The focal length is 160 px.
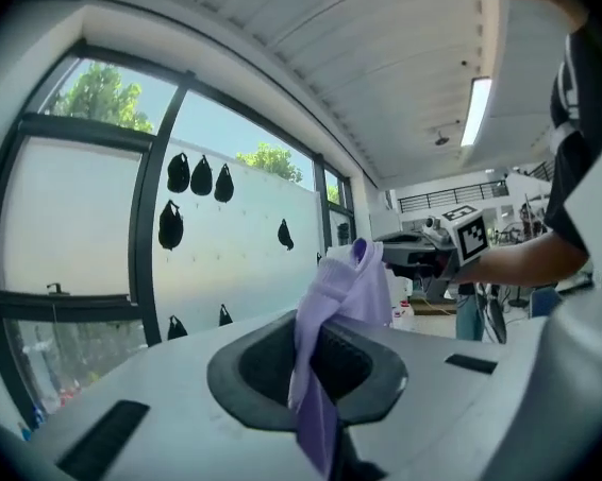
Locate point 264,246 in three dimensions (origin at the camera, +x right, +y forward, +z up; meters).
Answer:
(-0.287, 1.233, -0.051)

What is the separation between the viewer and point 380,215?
236.5cm

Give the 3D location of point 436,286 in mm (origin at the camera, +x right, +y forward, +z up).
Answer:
(226, 218, -78)

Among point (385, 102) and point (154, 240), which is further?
point (385, 102)

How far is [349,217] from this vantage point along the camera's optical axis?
2.541 m

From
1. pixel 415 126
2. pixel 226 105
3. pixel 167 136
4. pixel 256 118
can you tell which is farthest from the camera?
pixel 415 126

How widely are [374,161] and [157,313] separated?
3504 mm

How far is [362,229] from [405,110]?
5.965 feet

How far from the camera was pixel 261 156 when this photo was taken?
4.195ft

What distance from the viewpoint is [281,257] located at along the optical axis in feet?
4.483

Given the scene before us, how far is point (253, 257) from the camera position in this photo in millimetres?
1150

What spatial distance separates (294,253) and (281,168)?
83.9 centimetres

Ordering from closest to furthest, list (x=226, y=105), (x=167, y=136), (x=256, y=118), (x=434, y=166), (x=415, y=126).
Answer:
(x=167, y=136) → (x=226, y=105) → (x=256, y=118) → (x=415, y=126) → (x=434, y=166)

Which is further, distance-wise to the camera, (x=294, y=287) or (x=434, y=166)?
(x=434, y=166)

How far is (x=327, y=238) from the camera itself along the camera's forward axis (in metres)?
1.882

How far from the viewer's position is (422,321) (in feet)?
6.971

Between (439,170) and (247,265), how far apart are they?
3901 millimetres

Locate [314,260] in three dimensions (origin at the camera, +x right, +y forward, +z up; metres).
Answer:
(0.146, 1.744, -0.222)

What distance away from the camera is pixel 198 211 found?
857 millimetres

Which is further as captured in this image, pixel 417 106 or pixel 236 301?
pixel 417 106

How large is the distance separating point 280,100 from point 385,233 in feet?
7.232

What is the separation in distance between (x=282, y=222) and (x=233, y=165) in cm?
62.6

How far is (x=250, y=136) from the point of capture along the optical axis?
1198 millimetres
